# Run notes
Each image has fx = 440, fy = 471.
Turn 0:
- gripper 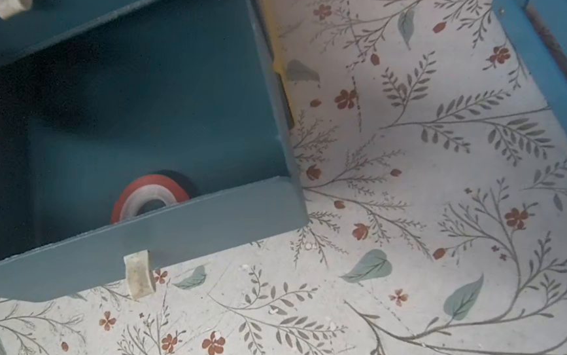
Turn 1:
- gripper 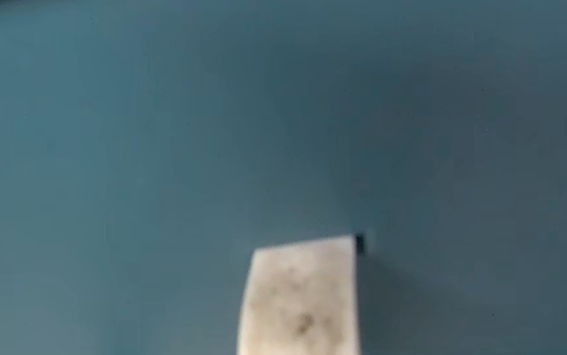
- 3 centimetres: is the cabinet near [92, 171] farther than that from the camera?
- yes
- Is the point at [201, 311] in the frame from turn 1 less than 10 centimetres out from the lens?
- yes
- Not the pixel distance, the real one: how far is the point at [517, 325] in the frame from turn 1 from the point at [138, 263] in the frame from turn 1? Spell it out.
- six centimetres
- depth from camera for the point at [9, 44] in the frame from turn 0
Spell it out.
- twenty-three centimetres
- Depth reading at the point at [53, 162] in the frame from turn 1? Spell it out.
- five centimetres
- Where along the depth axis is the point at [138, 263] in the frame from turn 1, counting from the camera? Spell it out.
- six centimetres
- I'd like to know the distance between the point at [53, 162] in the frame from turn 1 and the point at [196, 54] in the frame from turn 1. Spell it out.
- two centimetres
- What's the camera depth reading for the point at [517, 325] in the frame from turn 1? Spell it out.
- seven centimetres
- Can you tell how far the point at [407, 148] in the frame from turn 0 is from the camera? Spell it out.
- thirty-four centimetres
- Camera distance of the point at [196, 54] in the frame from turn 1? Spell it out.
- four centimetres
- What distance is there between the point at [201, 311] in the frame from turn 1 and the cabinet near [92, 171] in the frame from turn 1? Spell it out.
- three centimetres
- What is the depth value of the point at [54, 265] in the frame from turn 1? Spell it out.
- six centimetres
